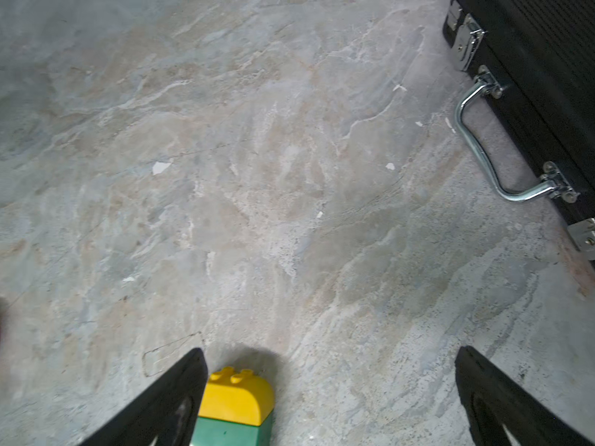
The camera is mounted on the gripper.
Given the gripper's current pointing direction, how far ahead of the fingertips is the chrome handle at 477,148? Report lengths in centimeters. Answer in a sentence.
In the gripper's forward direction, the gap from the tips to the chrome handle at 477,148 measures 18.5 centimeters.

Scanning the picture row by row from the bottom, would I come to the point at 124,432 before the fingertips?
Yes.

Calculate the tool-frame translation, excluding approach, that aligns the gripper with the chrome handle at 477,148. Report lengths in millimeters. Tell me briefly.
Move 144 millimeters to the right and 37 millimeters up.

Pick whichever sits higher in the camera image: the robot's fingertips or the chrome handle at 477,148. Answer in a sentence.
In the camera image, the chrome handle at 477,148 appears higher than the robot's fingertips.

